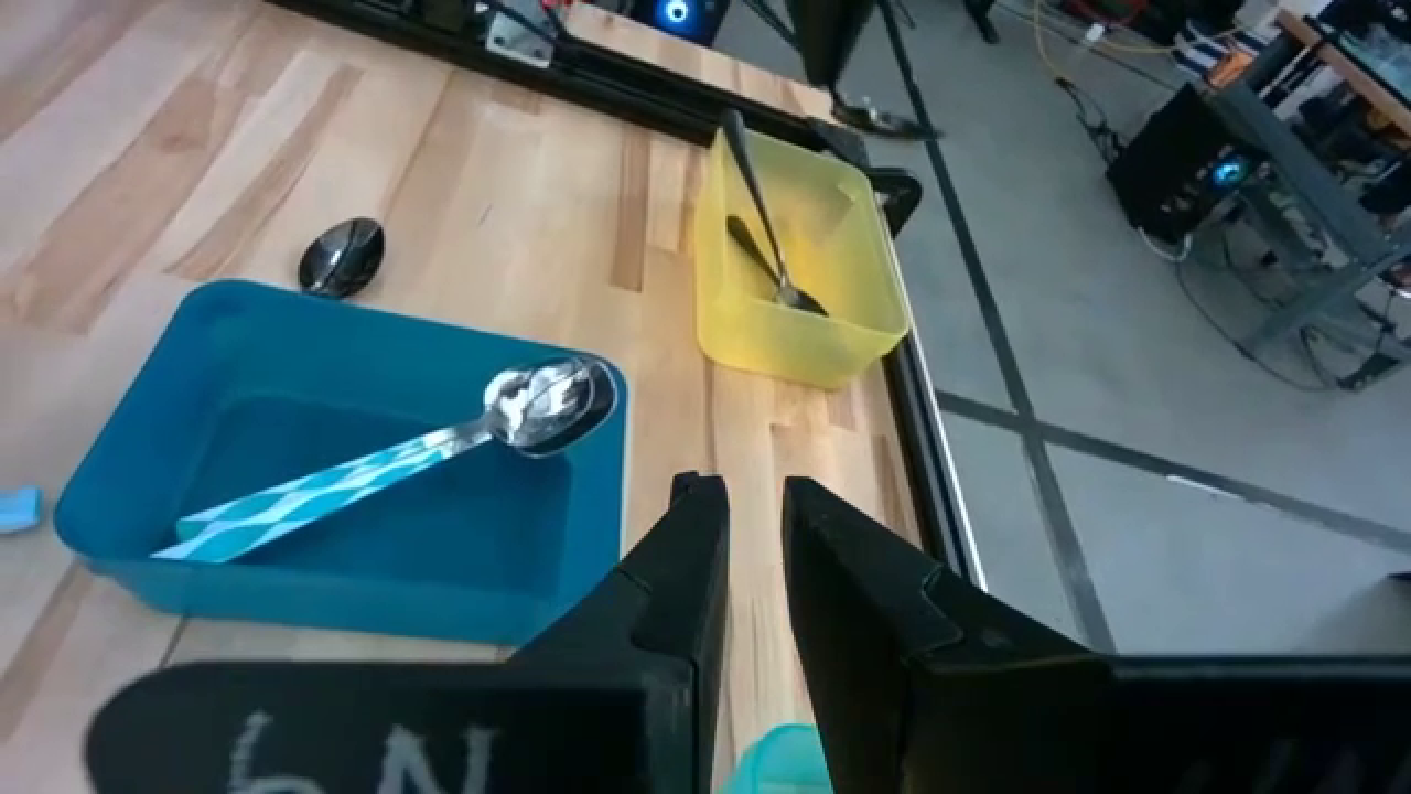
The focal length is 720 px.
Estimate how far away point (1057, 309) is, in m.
2.45
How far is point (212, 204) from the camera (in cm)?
39.9
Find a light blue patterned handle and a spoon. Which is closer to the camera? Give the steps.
Light blue patterned handle: pixel (228, 530), depth ≈ 27.8 cm
Spoon: pixel (552, 400), depth ≈ 32.0 cm
Comparison: 27.8 < 32.0
Closer to the camera: light blue patterned handle
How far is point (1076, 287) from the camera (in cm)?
259.1
